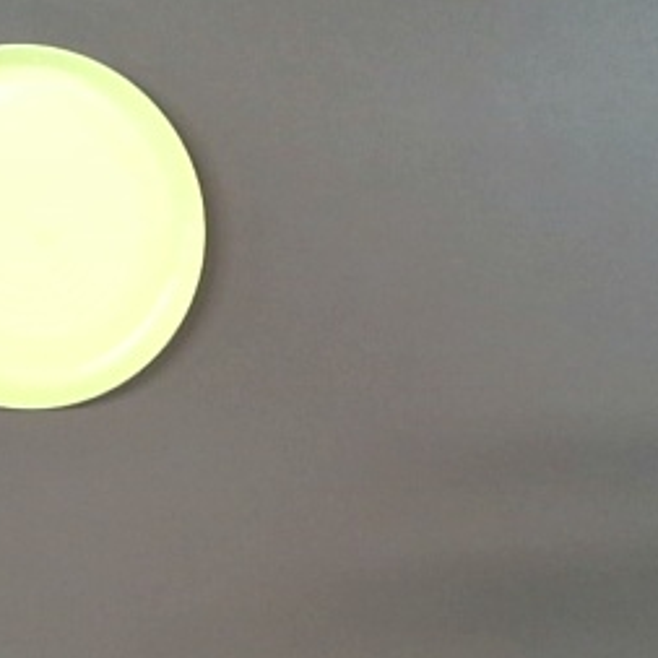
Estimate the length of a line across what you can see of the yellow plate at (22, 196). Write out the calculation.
Real size ≈ 18.6 cm
Opposite edges: (24, 45), (24, 407)
Size in the image = 407 - 45 = 362 px
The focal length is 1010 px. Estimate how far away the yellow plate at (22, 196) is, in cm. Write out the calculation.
Distance from the camera = focal length · real size / size in the image = 1010 · 18.6 / 362 = 51.9 cm
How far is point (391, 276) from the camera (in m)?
0.546
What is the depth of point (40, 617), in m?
0.584
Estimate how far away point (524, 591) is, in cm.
58.6
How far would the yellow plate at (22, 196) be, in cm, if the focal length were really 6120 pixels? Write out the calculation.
Distance from the camera = focal length · real size / size in the image = 6120 · 18.6 / 362 = 314.5 cm
